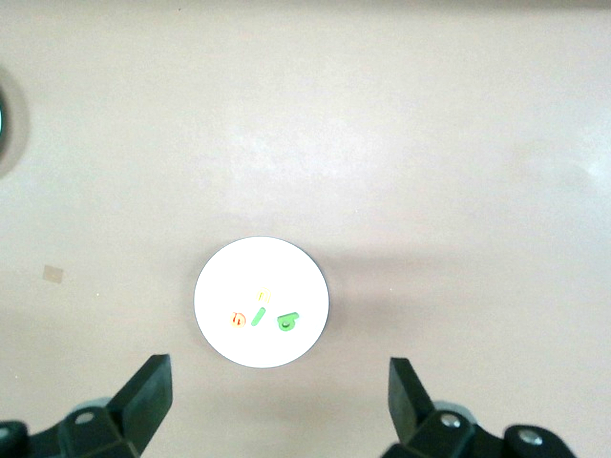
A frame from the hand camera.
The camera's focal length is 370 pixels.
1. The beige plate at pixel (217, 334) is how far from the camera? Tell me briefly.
The camera is 56.4 centimeters from the beige plate at pixel (217, 334).
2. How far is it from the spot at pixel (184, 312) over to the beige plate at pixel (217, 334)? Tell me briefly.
6.3 centimeters or so.
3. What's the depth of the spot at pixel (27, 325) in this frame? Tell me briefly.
The depth is 58.0 centimeters.
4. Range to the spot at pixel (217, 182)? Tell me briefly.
Approximately 55.8 centimeters.
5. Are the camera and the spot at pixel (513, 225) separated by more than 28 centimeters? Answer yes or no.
yes
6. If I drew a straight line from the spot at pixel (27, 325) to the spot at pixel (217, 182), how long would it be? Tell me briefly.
Estimated: 38.2 centimeters.
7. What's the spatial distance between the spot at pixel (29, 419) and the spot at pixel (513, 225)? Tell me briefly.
Roughly 82.6 centimeters in a straight line.
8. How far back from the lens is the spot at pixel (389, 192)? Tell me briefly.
Its depth is about 55.7 centimeters.
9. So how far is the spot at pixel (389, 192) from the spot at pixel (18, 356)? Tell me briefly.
Best guess: 64.0 centimeters.
